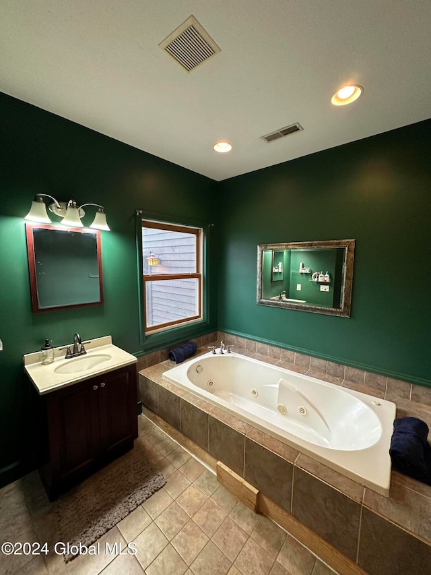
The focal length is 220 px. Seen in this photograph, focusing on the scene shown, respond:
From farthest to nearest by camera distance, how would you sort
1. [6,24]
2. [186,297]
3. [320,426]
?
1. [186,297]
2. [320,426]
3. [6,24]

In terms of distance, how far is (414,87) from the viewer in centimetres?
139

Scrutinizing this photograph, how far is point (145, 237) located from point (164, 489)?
7.19 ft

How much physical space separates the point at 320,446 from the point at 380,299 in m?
1.37

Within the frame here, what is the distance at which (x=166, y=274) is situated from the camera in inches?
106

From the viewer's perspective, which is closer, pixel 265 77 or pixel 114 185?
pixel 265 77

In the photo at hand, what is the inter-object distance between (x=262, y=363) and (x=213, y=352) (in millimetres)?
629

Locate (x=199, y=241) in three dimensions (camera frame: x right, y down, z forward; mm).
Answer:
(-215, -623, 3049)

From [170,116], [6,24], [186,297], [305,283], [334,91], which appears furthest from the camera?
[186,297]

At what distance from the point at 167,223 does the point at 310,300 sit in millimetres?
1834

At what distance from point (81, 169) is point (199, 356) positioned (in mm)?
2213

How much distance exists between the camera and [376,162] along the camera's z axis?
6.43 feet

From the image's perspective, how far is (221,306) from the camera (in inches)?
128

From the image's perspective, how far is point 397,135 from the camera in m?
1.84

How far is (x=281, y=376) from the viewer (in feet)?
7.72

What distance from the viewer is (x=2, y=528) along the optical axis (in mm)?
1363

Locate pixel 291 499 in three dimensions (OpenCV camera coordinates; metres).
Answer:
(0.46, 1.26, 1.33)

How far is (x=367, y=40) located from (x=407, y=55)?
27cm

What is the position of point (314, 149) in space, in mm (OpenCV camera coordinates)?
(978, -1359, 2207)

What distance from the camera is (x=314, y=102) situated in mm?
1555

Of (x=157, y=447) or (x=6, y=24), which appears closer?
(x=6, y=24)

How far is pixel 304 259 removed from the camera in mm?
2504
